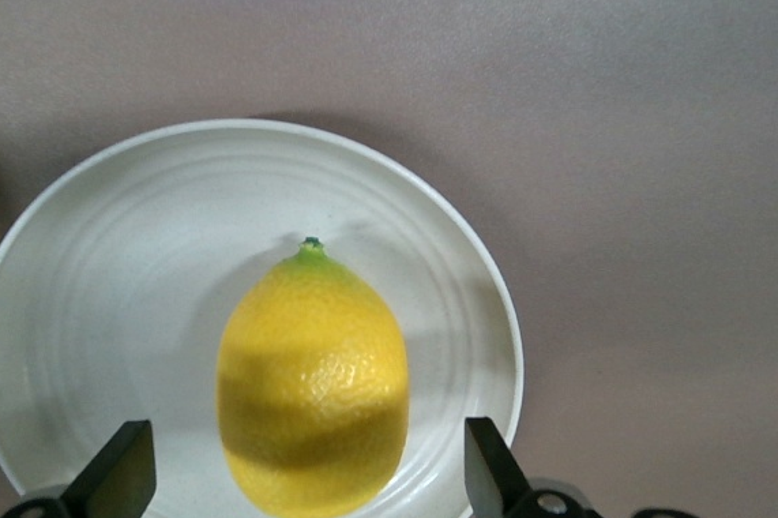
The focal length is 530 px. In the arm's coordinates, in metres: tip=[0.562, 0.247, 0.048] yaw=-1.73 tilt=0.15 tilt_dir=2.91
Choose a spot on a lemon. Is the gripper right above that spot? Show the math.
Lemon: at (312, 382)
Spot straight below the gripper: (310, 426)
Offset right in the image ≈ 0.002 m
Offset up in the image ≈ 0.021 m
Image right, in the arm's axes = (cos(yaw), sin(yaw)) = (cos(-1.73), sin(-1.73)) = (-0.159, -0.987)
Image up, in the arm's axes = (-sin(yaw), cos(yaw)) = (0.987, -0.159)
Move = offset right × image right + offset up × image up = 0.002 × (-0.159, -0.987) + 0.021 × (0.987, -0.159) = (0.020, -0.005) m
Target = tip + move = (0.562, 0.247) + (0.020, -0.005) = (0.582, 0.242) m
Length of the move = √(0.020² + (-0.005)²) = 0.021 m
Lined up (within 0.02 m)? 0.021 ≥ 0.02, so no
